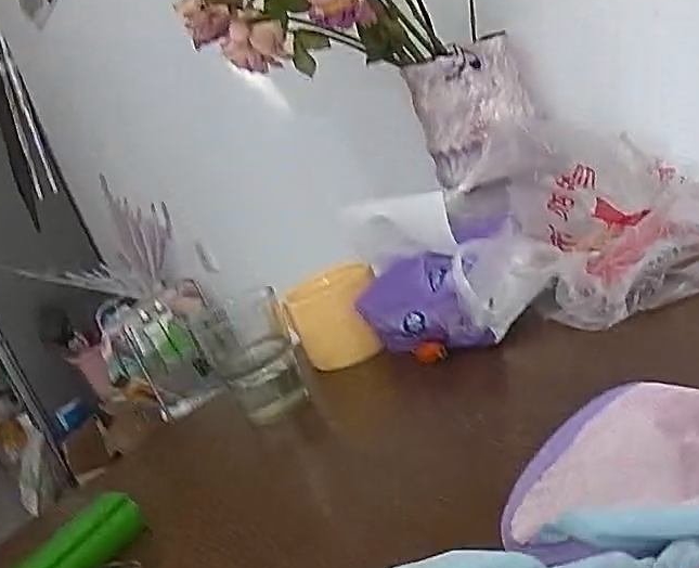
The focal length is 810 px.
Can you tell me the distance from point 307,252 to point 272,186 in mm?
147

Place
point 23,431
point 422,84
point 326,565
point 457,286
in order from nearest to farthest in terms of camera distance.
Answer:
point 326,565 → point 457,286 → point 422,84 → point 23,431

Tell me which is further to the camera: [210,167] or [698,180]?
[210,167]

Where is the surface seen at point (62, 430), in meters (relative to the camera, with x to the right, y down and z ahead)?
(-1.110, 0.529, 2.936)

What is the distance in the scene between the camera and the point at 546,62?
849mm

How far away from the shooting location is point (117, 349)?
2.246 meters

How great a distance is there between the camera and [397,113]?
1.149 m

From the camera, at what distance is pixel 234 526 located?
0.581 metres

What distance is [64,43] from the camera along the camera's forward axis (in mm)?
2265

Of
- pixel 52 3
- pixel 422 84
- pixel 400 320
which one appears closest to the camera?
pixel 400 320

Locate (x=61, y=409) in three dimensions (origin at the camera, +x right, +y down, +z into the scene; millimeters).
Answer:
(-1128, 454, 2988)

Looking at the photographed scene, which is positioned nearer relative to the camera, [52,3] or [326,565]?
[326,565]

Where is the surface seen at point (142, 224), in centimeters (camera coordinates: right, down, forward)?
(-63.6, -19.2, 243.7)

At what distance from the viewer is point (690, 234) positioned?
627 millimetres

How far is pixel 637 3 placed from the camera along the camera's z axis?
717mm

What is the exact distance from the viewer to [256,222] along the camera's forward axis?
1.743 metres

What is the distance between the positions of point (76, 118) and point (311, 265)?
4.384 feet

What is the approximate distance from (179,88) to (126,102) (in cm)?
38.6

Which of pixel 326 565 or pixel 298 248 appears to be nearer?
pixel 326 565

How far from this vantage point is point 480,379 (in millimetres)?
639

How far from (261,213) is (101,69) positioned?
798mm

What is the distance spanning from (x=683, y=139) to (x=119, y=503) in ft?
2.046

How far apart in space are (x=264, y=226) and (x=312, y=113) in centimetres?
42.0
